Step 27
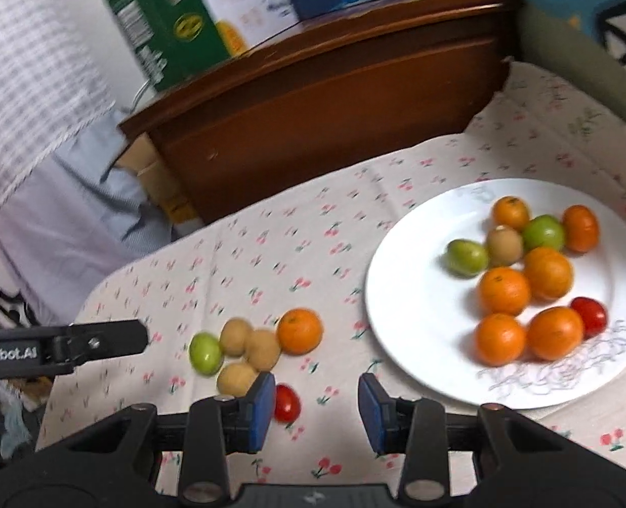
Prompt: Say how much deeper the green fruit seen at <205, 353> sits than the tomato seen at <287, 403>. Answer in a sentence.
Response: Seen from the camera, the green fruit seen at <205, 353> lies further off than the tomato seen at <287, 403> by about 0.049 metres.

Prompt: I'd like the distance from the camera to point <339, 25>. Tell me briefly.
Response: Point <339, 25> appears at a camera distance of 0.330 metres.

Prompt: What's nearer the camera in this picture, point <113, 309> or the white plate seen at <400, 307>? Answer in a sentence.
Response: Of point <113, 309> and the white plate seen at <400, 307>, the shallower in depth is the white plate seen at <400, 307>.

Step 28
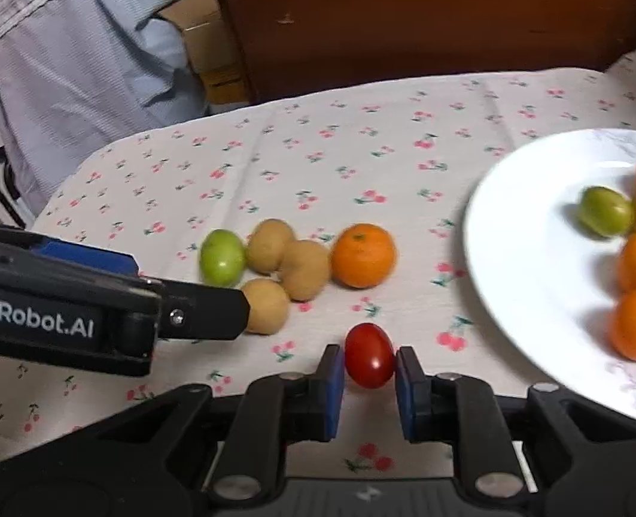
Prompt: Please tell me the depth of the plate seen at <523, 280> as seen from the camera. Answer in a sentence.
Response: Along the camera's viewing axis, the plate seen at <523, 280> is 0.184 metres out.

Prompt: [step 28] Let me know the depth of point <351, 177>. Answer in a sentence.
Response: From where the picture was taken, point <351, 177> is about 0.287 metres away.

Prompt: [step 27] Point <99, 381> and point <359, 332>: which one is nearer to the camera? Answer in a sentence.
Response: The nearer to the camera, of point <99, 381> and point <359, 332>, is point <359, 332>.

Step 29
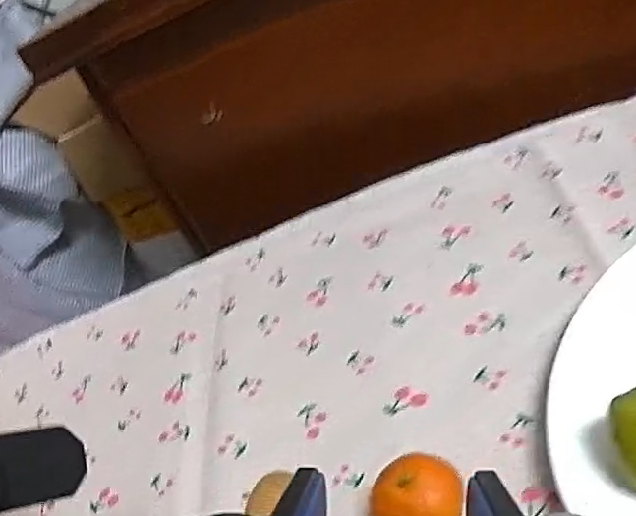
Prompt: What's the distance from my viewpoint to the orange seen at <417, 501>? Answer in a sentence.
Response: Relative to the camera, the orange seen at <417, 501> sits at a depth of 0.229 metres.

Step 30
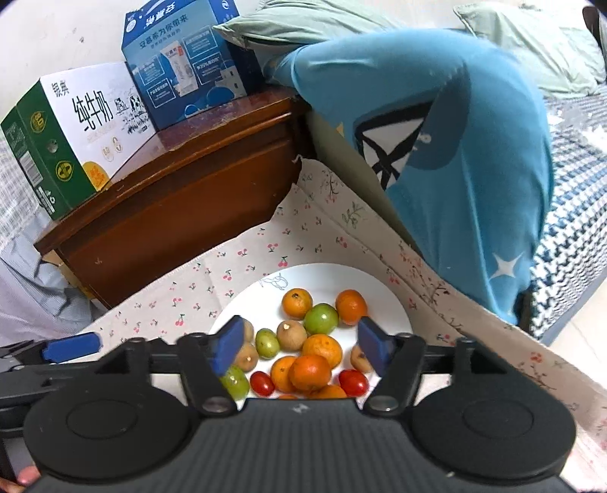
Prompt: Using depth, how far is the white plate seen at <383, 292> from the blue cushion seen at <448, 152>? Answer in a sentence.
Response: Taking depth into account, the white plate seen at <383, 292> and the blue cushion seen at <448, 152> are 0.166 metres apart.

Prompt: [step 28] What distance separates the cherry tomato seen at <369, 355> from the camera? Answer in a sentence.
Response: The distance between the lens and the cherry tomato seen at <369, 355> is 0.146 metres.

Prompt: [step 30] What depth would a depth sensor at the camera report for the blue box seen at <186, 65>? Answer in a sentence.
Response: Looking through the camera, the blue box seen at <186, 65> is about 0.431 metres away.

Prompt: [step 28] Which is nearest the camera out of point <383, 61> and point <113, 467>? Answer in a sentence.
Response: Between point <113, 467> and point <383, 61>, the nearer to the camera turns out to be point <113, 467>.

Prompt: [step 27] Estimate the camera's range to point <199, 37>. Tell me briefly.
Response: The z-distance from the camera to point <199, 37> is 0.348 metres.

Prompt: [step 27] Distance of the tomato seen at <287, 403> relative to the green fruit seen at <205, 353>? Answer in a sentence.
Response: Measured in 3D, the distance from the green fruit seen at <205, 353> to the tomato seen at <287, 403> is 0.083 metres.

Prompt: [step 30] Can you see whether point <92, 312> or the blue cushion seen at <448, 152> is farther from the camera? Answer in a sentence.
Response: Comparing how far point <92, 312> and the blue cushion seen at <448, 152> are from the camera, the farther is point <92, 312>.

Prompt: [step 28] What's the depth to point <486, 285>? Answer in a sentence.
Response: From where the picture was taken, point <486, 285> is about 0.184 metres away.

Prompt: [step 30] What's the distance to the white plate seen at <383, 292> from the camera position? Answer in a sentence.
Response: The camera is separated from the white plate seen at <383, 292> by 0.267 metres.

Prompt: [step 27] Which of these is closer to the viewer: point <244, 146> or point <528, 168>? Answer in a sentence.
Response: Of point <244, 146> and point <528, 168>, the shallower in depth is point <528, 168>.

